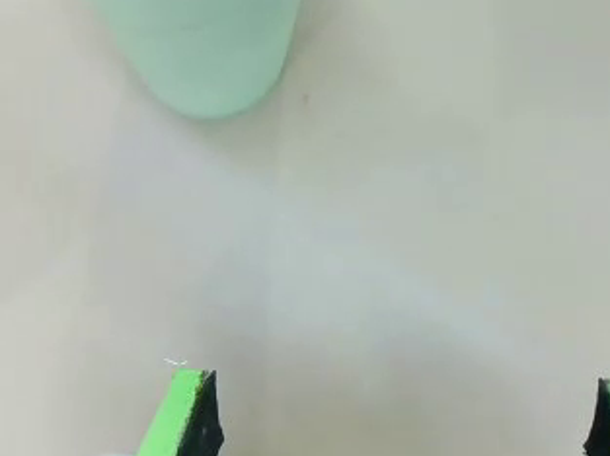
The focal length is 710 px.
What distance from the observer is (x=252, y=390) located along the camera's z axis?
0.289 m

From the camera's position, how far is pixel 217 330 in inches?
11.43

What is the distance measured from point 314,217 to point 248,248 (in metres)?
0.031

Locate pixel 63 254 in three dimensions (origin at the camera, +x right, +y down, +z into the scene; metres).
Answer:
(-0.105, 0.012, 0.291)

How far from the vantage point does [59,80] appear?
298mm

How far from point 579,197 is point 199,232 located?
0.562 ft

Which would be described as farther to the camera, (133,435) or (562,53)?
(562,53)

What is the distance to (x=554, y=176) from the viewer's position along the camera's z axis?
30.4 centimetres

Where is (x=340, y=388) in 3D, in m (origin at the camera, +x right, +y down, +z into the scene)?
(0.014, 0.068, 0.290)

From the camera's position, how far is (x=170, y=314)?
29.0cm

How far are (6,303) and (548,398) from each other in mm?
242

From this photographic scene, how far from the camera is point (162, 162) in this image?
297 millimetres

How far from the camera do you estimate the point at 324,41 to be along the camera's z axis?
0.305 metres

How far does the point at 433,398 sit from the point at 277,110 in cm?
14.2

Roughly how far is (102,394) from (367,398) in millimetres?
113

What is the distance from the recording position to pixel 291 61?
304 mm

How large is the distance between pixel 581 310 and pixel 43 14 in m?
0.283

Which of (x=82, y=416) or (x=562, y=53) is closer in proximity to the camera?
(x=82, y=416)

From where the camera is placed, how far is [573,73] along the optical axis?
1.017ft

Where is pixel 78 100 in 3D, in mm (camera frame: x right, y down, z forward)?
(-102, -55, 298)
